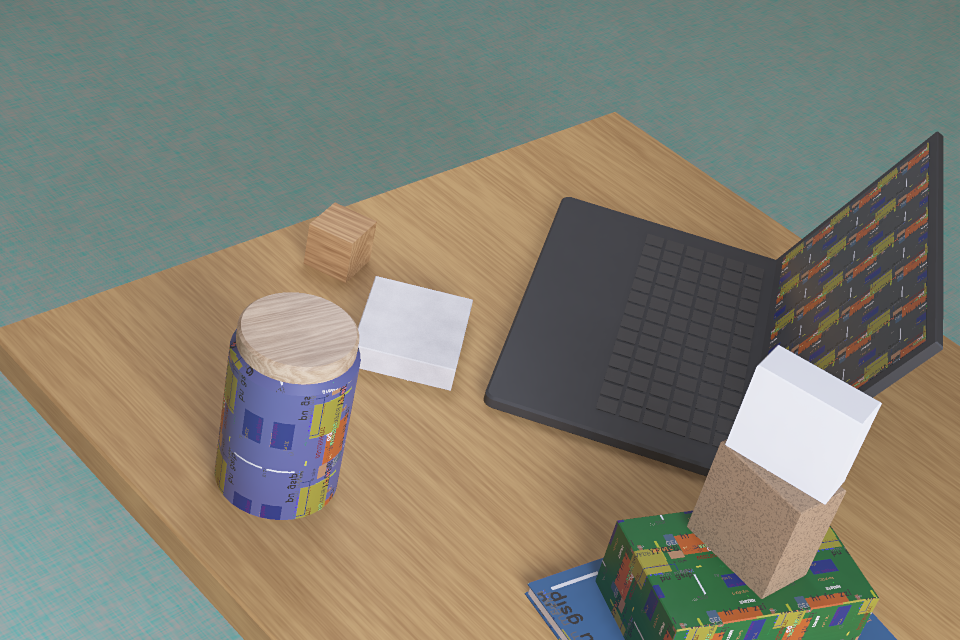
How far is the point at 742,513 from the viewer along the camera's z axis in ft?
3.172

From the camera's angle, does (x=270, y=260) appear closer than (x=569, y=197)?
Yes

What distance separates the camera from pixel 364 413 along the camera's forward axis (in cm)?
114.8

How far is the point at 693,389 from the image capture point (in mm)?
1227

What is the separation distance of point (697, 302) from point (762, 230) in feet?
0.574

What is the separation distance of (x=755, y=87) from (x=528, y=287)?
1.858 metres

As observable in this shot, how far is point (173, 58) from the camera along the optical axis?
2681 mm

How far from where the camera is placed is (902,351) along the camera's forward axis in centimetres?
107.6

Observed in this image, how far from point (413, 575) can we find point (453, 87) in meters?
1.862

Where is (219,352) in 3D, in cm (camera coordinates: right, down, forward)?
(-20.1, 2.5, 117.0)

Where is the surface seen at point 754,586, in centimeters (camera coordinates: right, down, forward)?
(17.7, 17.2, 97.6)

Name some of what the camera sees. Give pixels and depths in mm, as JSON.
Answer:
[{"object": "box", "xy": [712, 601], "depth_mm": 966}]

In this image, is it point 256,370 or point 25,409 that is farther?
point 25,409

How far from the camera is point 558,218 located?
1.386 m

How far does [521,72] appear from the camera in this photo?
2888 mm

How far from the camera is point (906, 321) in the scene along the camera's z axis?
3.616ft

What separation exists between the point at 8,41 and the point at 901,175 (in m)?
1.809

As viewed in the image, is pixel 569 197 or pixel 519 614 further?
pixel 569 197
